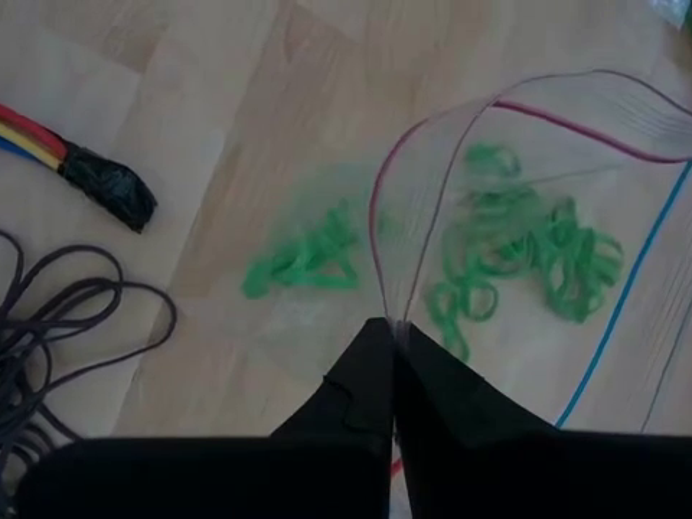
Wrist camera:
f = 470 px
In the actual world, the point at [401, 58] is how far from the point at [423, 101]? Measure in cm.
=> 2.6
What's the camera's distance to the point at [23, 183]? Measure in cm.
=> 18.8
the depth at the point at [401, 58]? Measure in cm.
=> 25.7
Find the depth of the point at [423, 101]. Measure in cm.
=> 26.4
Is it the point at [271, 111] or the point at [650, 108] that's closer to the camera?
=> point at [271, 111]
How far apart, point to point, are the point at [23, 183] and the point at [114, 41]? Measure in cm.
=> 7.1
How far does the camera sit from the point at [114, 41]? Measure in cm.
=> 19.9
